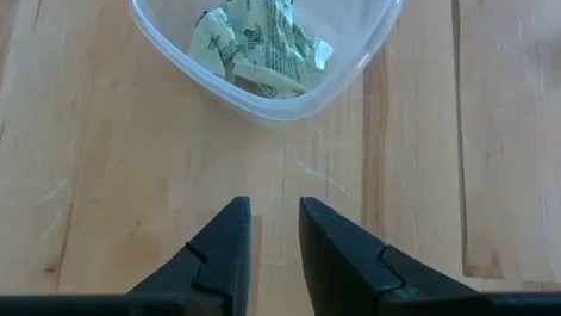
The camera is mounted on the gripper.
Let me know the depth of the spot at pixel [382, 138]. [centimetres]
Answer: 18.2 centimetres
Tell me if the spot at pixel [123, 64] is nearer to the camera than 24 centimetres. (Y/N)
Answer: Y
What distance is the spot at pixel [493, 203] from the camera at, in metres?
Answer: 0.179 metres
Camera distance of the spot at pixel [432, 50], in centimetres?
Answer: 19.2 centimetres
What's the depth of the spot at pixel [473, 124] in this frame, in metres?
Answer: 0.186 metres
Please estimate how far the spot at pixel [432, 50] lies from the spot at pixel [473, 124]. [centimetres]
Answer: 4.0 centimetres
